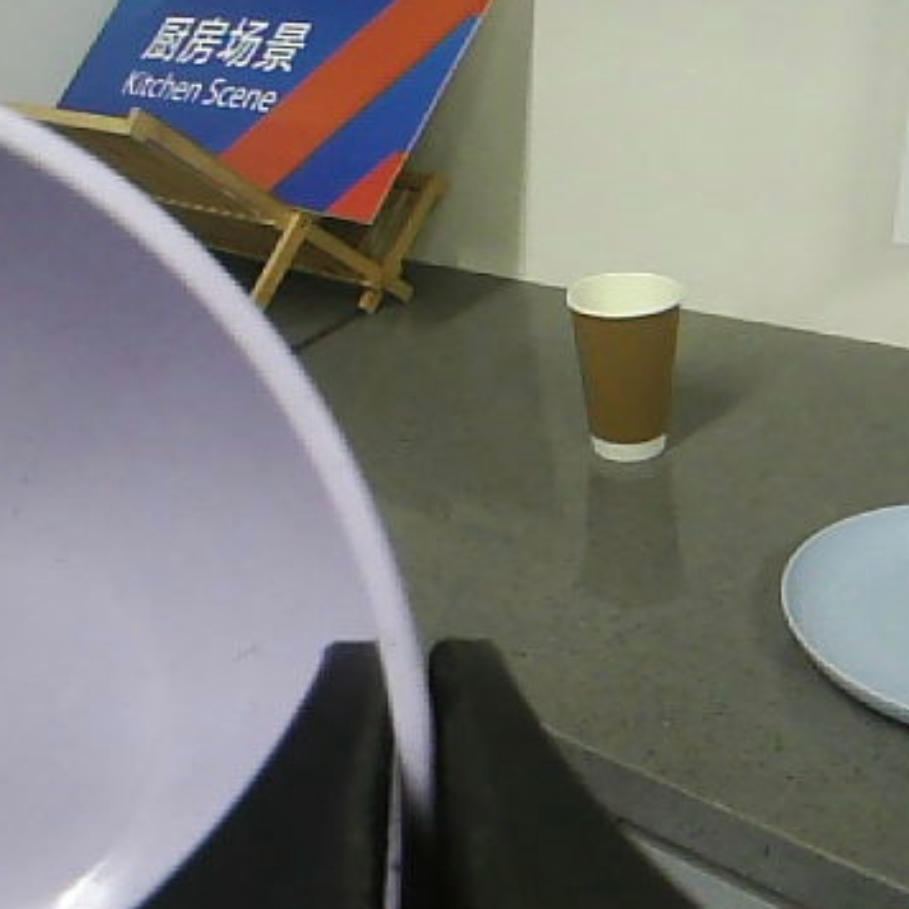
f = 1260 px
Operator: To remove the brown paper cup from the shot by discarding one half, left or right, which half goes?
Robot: Right.
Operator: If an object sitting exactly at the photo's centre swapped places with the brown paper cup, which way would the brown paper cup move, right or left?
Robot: Left.
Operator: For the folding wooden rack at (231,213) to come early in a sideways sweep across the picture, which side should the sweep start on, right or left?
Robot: Left.
